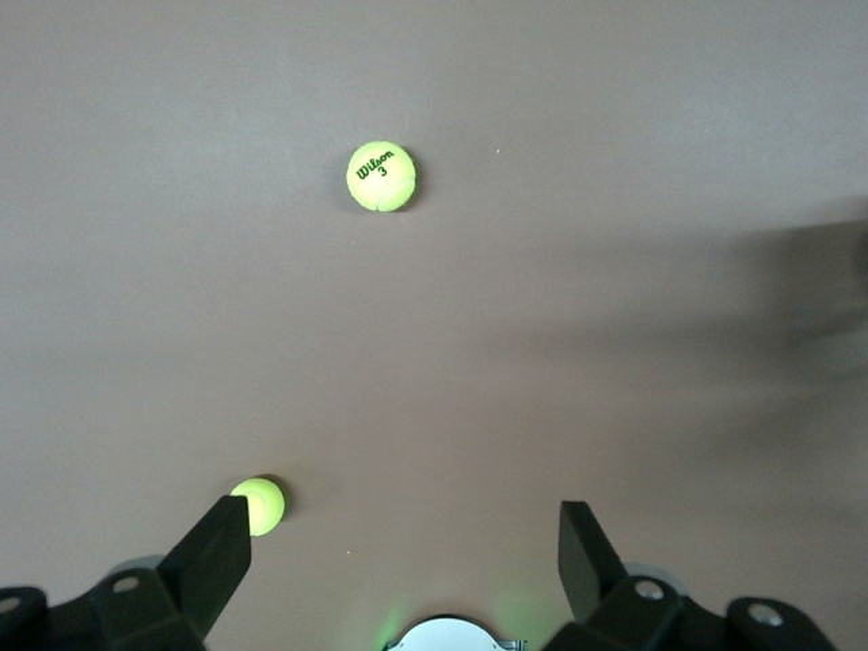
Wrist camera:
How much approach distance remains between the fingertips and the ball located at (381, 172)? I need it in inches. approx. 14.3 in
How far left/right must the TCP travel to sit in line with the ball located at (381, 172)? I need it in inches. 1.8 in left
